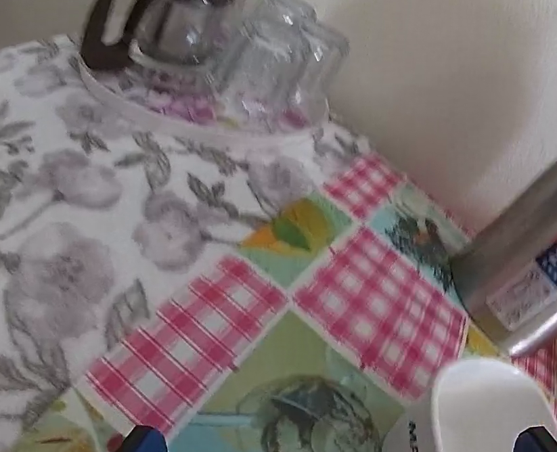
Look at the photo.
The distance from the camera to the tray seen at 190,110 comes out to 35.2 cm.
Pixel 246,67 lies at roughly 33.4 cm from the camera.
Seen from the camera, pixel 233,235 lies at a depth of 27.7 cm.
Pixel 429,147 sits 45.9 cm from the camera.
